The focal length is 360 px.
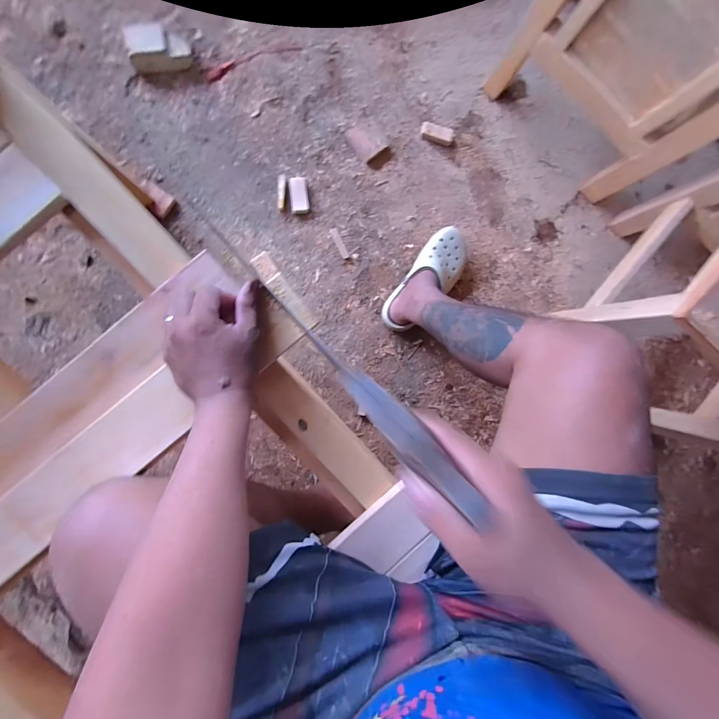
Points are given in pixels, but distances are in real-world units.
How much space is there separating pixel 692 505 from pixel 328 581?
118.4 centimetres

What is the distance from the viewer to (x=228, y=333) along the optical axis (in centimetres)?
36.1

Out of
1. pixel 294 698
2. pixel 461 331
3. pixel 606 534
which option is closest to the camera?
pixel 294 698

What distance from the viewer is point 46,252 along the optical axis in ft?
2.59

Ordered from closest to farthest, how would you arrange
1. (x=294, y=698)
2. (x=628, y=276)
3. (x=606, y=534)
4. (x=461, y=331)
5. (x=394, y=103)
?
(x=294, y=698), (x=606, y=534), (x=461, y=331), (x=628, y=276), (x=394, y=103)

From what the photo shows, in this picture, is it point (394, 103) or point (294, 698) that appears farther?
point (394, 103)

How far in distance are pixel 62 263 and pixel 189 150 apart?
1.240ft

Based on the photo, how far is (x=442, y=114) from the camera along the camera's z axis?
88.0 centimetres

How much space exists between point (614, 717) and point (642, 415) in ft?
0.87

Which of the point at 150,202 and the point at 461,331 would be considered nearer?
the point at 461,331

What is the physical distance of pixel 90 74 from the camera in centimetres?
78.5

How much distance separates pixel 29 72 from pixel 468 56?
1.01 m

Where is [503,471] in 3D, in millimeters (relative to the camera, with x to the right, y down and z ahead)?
(107, 84, 265)

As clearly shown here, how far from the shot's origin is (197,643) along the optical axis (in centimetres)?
22.2

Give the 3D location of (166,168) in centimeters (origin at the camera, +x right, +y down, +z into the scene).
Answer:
(-44.1, -43.5, 81.0)

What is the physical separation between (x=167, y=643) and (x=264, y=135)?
93.7 centimetres

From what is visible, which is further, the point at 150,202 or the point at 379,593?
the point at 150,202

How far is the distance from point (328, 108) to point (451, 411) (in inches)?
31.27

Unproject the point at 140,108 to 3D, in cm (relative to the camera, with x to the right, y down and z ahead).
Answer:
(-49.6, -56.8, 80.4)

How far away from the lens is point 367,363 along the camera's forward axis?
2.852 ft

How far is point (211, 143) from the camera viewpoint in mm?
821

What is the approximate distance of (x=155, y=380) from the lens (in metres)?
0.40

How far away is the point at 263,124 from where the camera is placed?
831 mm
